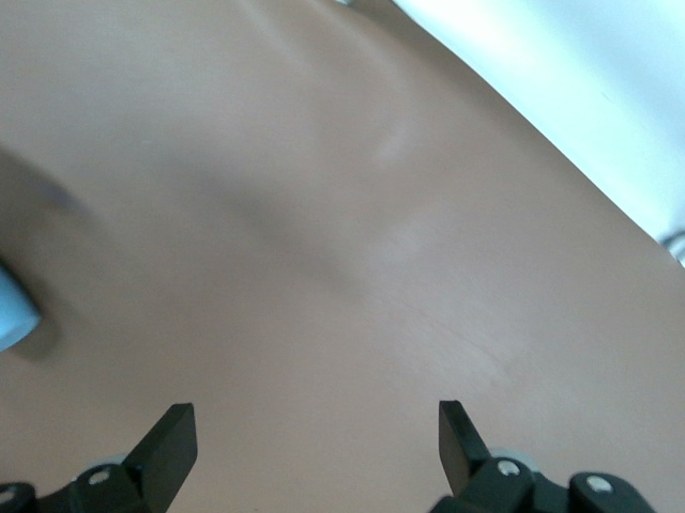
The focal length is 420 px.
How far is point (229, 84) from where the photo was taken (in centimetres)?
43.6

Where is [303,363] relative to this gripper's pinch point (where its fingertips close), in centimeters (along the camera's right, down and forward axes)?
(-3.4, 5.4, 28.2)

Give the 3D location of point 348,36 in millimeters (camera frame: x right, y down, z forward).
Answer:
(3, -234, 435)

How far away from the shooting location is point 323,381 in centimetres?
44.6

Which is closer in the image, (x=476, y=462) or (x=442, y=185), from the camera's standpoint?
(x=476, y=462)

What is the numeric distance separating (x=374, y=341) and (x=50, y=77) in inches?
17.52

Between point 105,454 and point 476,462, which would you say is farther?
point 105,454

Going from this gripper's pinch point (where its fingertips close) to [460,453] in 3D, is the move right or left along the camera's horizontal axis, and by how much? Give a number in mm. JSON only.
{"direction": "right", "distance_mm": 44}

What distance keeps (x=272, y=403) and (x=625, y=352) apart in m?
0.386

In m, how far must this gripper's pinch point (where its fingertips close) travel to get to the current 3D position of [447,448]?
0.053

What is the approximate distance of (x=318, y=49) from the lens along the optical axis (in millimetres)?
435

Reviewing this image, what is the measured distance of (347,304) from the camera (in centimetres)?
44.3

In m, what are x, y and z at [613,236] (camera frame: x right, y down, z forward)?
(0.288, -0.023, 0.440)

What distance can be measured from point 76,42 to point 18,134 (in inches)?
4.57

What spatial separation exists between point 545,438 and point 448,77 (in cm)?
40.3

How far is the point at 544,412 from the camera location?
446 mm

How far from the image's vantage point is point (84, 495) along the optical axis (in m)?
0.097

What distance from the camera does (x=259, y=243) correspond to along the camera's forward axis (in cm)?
44.1

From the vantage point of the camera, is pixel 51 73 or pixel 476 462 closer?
pixel 476 462

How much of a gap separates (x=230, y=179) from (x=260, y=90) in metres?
0.099

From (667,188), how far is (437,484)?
40.2 centimetres

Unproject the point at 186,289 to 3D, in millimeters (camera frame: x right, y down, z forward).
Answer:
(-170, 33, 443)

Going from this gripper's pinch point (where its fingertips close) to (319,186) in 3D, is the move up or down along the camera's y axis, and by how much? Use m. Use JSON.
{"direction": "up", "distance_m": 0.136}

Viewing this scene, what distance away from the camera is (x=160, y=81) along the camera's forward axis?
0.436 m

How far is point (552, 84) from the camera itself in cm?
43.4
